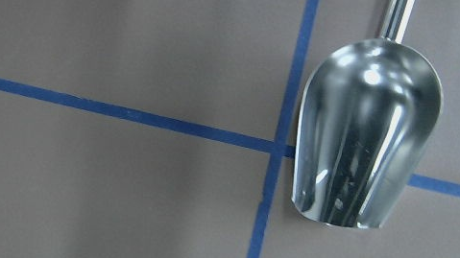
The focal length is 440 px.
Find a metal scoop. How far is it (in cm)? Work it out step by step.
Position in the image: (368, 134)
Edges: (335, 51), (442, 97)
Size in pixels = sqrt((442 - 335)^2 + (97 - 51)^2) = 116 px
Physical size ≈ 8.1 cm
Distance from the camera = focal length * physical size / size in pixels = 440 * 8.1 / 116 = 30.7 cm
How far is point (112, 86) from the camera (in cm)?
37.5
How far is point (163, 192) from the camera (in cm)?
36.5
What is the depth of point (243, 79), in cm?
37.0
